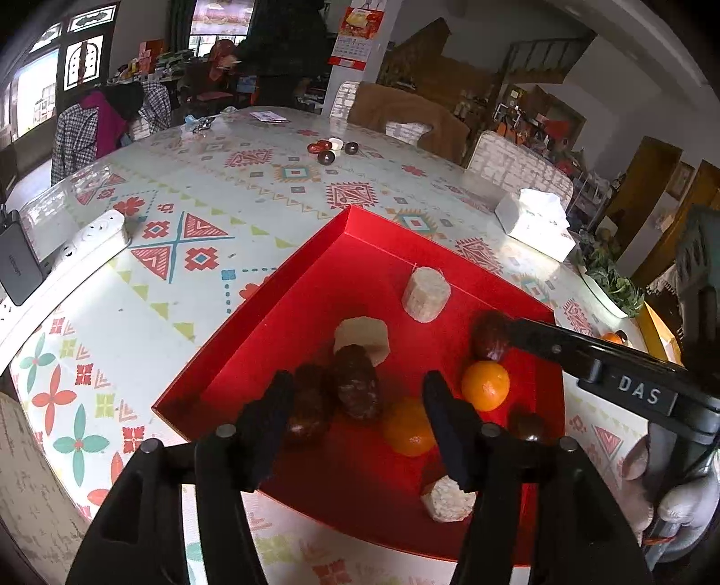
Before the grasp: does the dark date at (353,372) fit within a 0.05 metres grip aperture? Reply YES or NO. YES
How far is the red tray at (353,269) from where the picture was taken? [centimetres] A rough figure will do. ~24 centimetres
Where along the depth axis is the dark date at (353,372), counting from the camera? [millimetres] ~138 millimetres
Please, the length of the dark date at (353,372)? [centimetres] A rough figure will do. ~4 centimetres
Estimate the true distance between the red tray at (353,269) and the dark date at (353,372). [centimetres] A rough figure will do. ~12 centimetres
